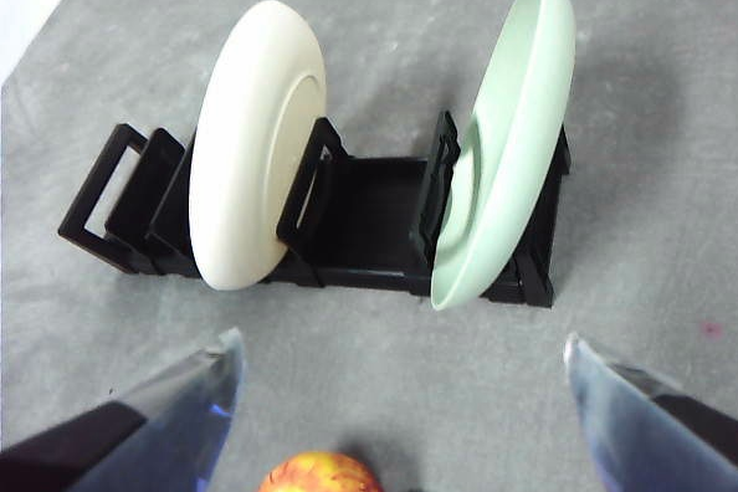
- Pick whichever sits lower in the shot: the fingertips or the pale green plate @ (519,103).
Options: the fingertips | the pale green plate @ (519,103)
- the fingertips
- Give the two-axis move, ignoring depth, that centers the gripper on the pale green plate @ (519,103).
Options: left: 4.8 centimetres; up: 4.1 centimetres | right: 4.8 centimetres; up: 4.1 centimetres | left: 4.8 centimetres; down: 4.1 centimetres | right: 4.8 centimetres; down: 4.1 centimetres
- right: 4.8 centimetres; up: 4.1 centimetres
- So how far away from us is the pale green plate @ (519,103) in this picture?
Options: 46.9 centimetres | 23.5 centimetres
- 23.5 centimetres
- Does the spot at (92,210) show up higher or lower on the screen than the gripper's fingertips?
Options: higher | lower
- higher
